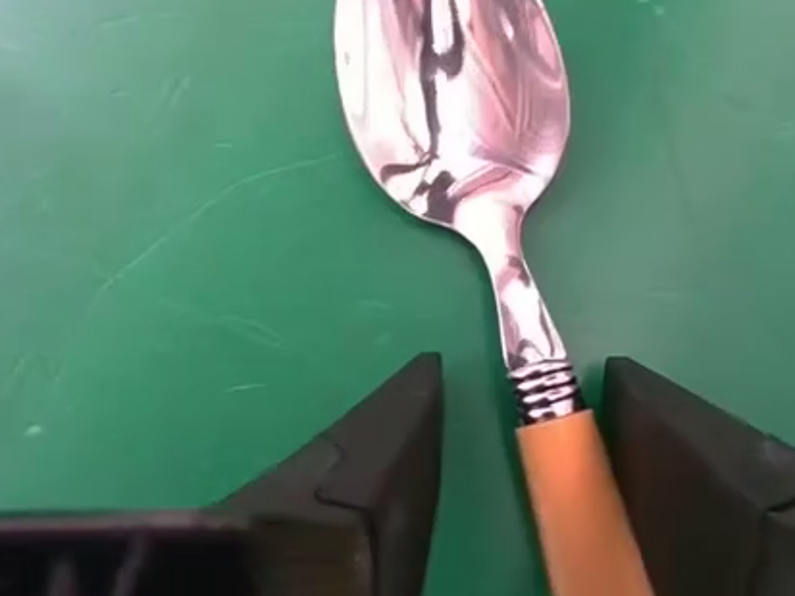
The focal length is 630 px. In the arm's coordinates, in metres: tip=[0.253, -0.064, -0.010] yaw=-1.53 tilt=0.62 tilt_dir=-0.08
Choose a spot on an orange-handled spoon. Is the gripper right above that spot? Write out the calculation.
Orange-handled spoon: pixel (461, 104)
Going straight down, the gripper lands at: (525, 381)
Error right in the picture ≈ -0.013 m
Error up in the picture ≈ 0.044 m
Picture right, in the arm's axes = (cos(yaw), sin(yaw)) = (cos(-1.53), sin(-1.53)) = (0.041, -0.999)
Picture up, in the arm's axes = (-sin(yaw), cos(yaw)) = (0.999, 0.041)
Move = error right · picture right + error up · picture up = -0.013 · (0.041, -0.999) + 0.044 · (0.999, 0.041) = (0.043, 0.015) m
New position = tip + move = (0.253, -0.064) + (0.043, 0.015) = (0.296, -0.049) m
Length of the move = √(0.043² + 0.015²) = 0.046 m
Lined up (within 0.02 m)? 0.046 ≥ 0.02, so no
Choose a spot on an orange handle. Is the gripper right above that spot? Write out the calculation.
Orange handle: pixel (578, 527)
Going straight down, the gripper lands at: (525, 381)
Error right in the picture ≈ 0.005 m
Error up in the picture ≈ -0.022 m
Picture right, in the arm's axes = (cos(yaw), sin(yaw)) = (cos(-1.53), sin(-1.53)) = (0.041, -0.999)
Picture up, in the arm's axes = (-sin(yaw), cos(yaw)) = (0.999, 0.041)
Move = error right · picture right + error up · picture up = 0.005 · (0.041, -0.999) + (-0.022) · (0.999, 0.041) = (-0.022, -0.006) m
New position = tip + move = (0.253, -0.064) + (-0.022, -0.006) = (0.231, -0.070) m
Length of the move = √((-0.022)² + (-0.006)²) = 0.023 m
Lined up (within 0.02 m)? 0.023 ≥ 0.02, so no
